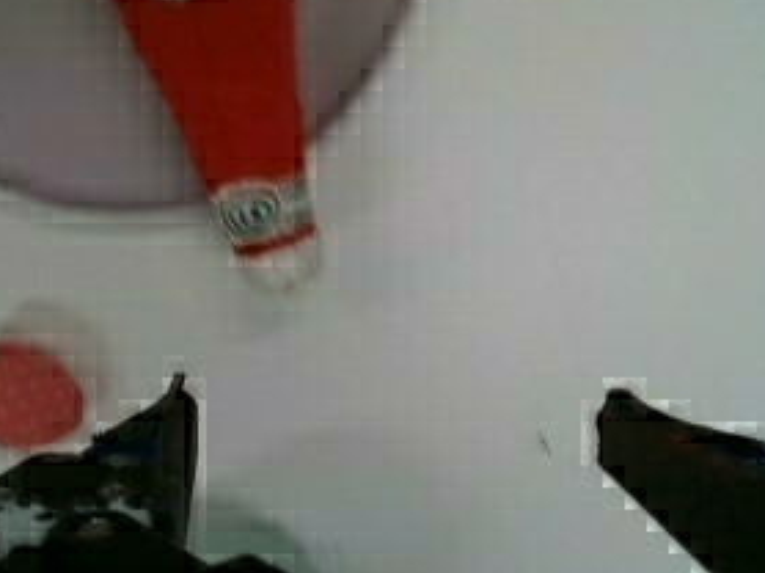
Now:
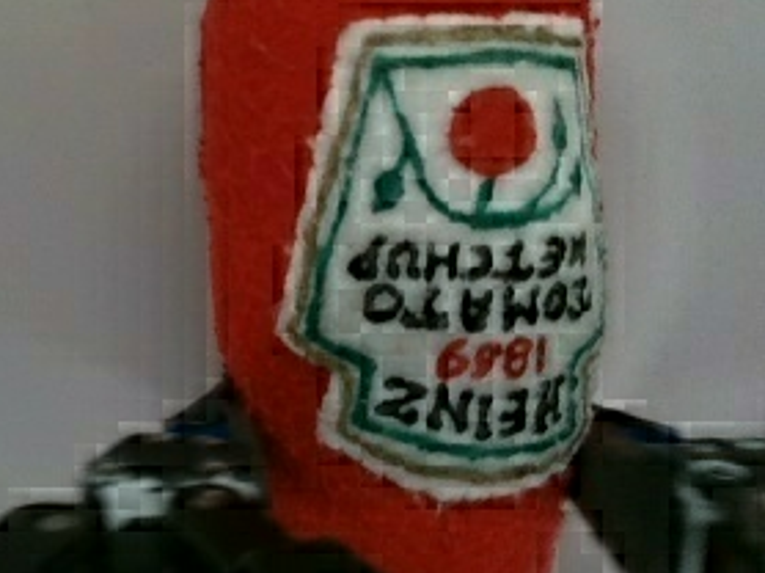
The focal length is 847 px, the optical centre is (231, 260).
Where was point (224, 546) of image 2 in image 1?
on the gripper
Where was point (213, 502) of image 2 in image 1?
on the gripper
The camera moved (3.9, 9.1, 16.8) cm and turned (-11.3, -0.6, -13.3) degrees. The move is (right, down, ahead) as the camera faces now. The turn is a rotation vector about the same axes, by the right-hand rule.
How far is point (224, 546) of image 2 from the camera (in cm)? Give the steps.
In image 1: it moves with the camera, so can't triangulate
Depth by eye ≈ 9.7 cm
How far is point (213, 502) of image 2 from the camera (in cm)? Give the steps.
In image 1: it moves with the camera, so can't triangulate
Depth by eye ≈ 10.8 cm
